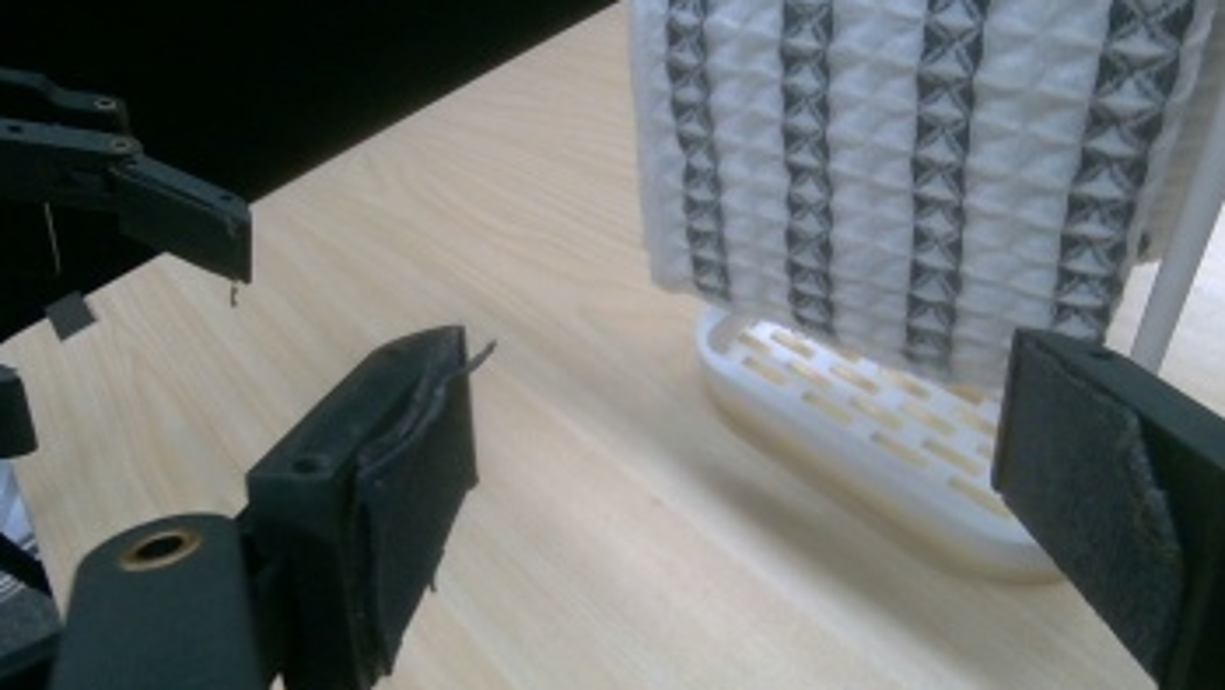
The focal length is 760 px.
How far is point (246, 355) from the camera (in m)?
0.396
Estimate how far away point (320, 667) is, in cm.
6.7
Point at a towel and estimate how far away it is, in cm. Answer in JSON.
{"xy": [918, 61], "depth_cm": 16.7}
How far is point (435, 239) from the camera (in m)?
0.443
